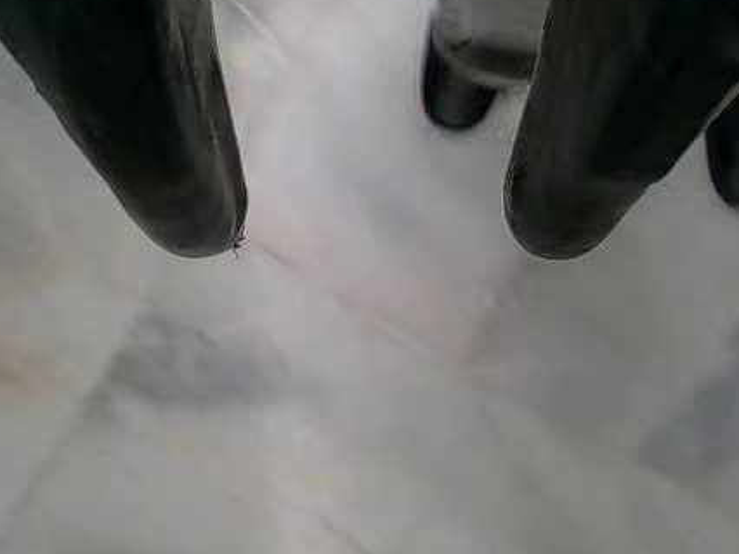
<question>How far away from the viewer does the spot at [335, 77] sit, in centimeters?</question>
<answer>It's roughly 58.7 centimeters from the lens.</answer>
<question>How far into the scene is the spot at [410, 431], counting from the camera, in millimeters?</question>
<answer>Depth: 583 millimeters.</answer>
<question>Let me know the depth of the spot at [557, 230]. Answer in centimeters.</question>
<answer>It's 9.7 centimeters away.</answer>
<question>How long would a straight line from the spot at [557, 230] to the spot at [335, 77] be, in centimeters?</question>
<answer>The distance is about 51.9 centimeters.</answer>
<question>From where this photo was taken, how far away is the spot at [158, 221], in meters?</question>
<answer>Roughly 0.086 meters from the viewpoint.</answer>
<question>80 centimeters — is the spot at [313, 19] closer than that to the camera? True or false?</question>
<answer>True.</answer>
